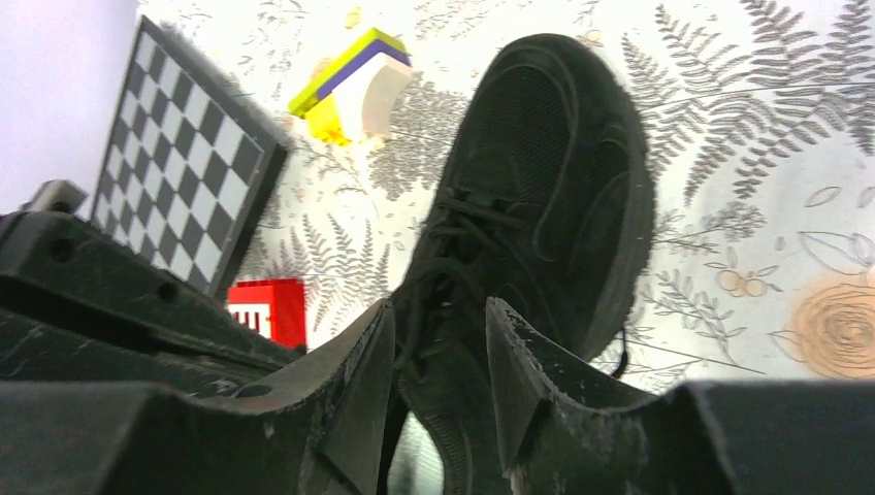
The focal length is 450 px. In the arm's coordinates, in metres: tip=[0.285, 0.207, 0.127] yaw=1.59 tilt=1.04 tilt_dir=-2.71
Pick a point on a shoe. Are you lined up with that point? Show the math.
Shoe: pixel (536, 237)
Spot straight below the gripper: (567, 291)
Offset right in the image: about 0.011 m (measured parallel to the ground, though from here the point appears left of the landing spot)
Offset up in the image: about 0.026 m
Image right, in the arm's axes = (cos(yaw), sin(yaw)) = (cos(1.59), sin(1.59)) = (-0.019, 1.000)
Image up, in the arm's axes = (-sin(yaw), cos(yaw)) = (-1.000, -0.019)
Move = offset right * image right + offset up * image up = 0.011 * (-0.019, 1.000) + 0.026 * (-1.000, -0.019) = (-0.026, 0.011) m
New position = tip + move = (0.285, 0.207) + (-0.026, 0.011) = (0.259, 0.218) m
Length of the move = sqrt((-0.026)^2 + 0.011^2) = 0.028 m
Lined up (within 0.02 m)? 0.028 >= 0.02, so no
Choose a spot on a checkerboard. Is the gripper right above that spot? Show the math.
Checkerboard: pixel (192, 162)
Spot straight below the gripper: (567, 291)
Offset right in the image: about -0.367 m
Offset up in the image: about 0.121 m
Image right, in the arm's axes = (cos(yaw), sin(yaw)) = (cos(1.59), sin(1.59)) = (-0.019, 1.000)
Image up, in the arm's axes = (-sin(yaw), cos(yaw)) = (-1.000, -0.019)
Move = offset right * image right + offset up * image up = -0.367 * (-0.019, 1.000) + 0.121 * (-1.000, -0.019) = (-0.114, -0.369) m
New position = tip + move = (0.285, 0.207) + (-0.114, -0.369) = (0.171, -0.162) m
Length of the move = sqrt((-0.114)^2 + (-0.369)^2) = 0.386 m
Lined up (within 0.02 m)? 0.386 >= 0.02, so no
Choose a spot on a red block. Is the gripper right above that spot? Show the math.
Red block: pixel (265, 301)
Spot straight below the gripper: (567, 291)
Offset right in the image: about -0.231 m
Offset up in the image: about -0.012 m
Image right, in the arm's axes = (cos(yaw), sin(yaw)) = (cos(1.59), sin(1.59)) = (-0.019, 1.000)
Image up, in the arm's axes = (-sin(yaw), cos(yaw)) = (-1.000, -0.019)
Move = offset right * image right + offset up * image up = -0.231 * (-0.019, 1.000) + (-0.012) * (-1.000, -0.019) = (0.016, -0.231) m
New position = tip + move = (0.285, 0.207) + (0.016, -0.231) = (0.301, -0.024) m
Length of the move = sqrt(0.016^2 + (-0.231)^2) = 0.232 m
Lined up (within 0.02 m)? 0.232 >= 0.02, so no
